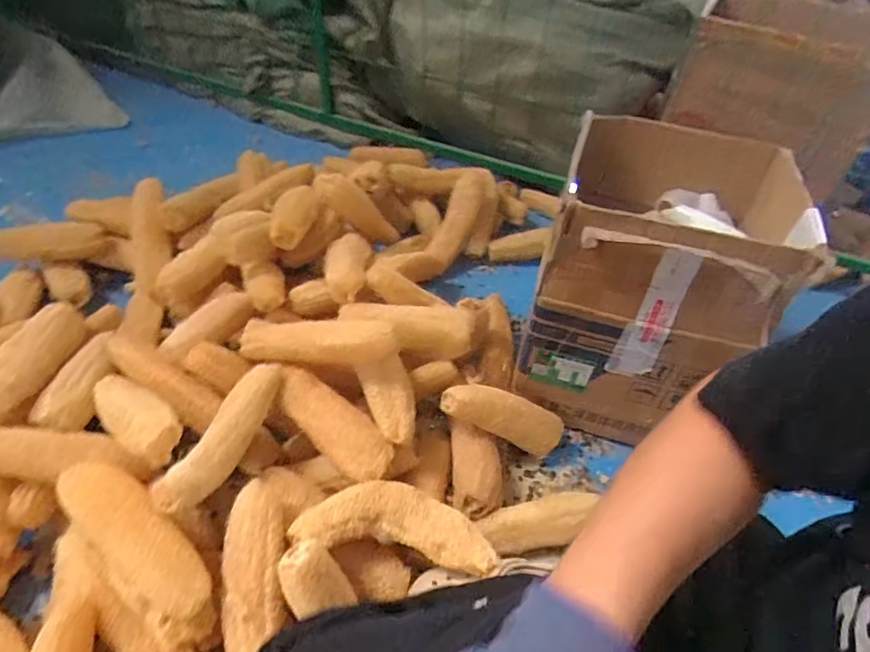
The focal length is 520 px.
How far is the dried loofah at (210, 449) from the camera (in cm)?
67.9
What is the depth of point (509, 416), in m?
0.786
